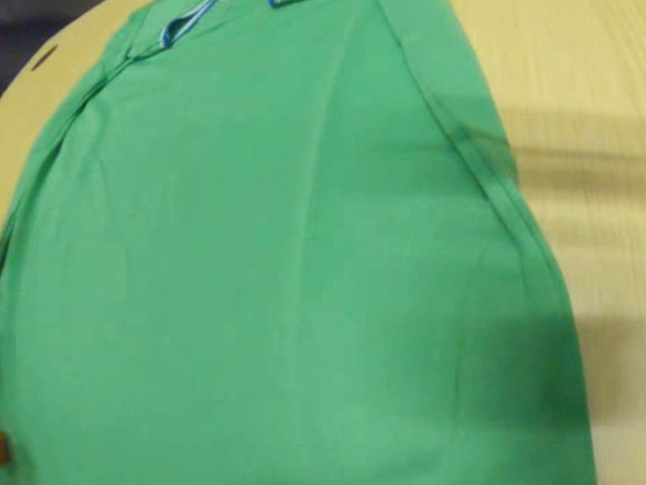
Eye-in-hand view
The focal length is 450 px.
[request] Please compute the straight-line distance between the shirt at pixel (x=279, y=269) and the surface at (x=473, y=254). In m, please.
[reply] ~0.067 m
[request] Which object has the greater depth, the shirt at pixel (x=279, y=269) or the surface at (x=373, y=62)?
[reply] The surface at (x=373, y=62)
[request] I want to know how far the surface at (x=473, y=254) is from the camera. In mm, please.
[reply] ~134 mm
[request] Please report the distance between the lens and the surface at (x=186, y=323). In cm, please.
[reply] ~16.3 cm
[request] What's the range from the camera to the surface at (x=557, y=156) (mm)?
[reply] ~136 mm
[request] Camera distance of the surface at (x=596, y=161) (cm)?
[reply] ~13.1 cm
